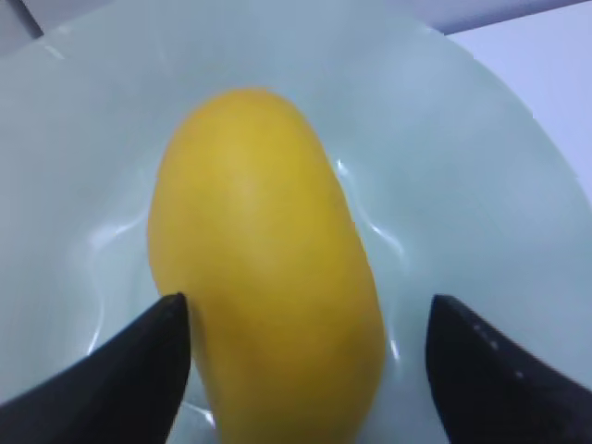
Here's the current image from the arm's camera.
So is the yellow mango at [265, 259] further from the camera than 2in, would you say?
yes
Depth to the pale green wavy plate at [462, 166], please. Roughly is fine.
6in
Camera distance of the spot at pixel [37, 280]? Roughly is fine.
6in
